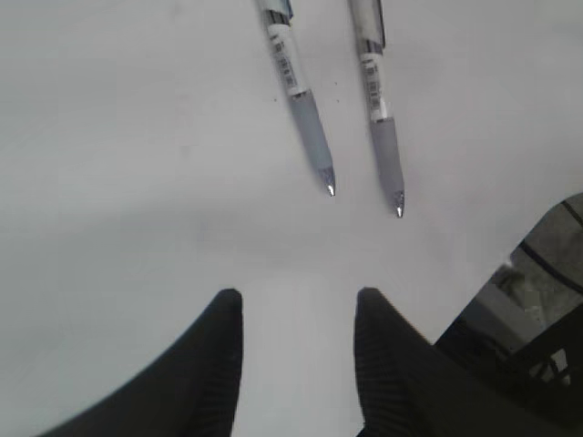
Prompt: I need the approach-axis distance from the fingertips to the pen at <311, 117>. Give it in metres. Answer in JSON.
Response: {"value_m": 0.122}

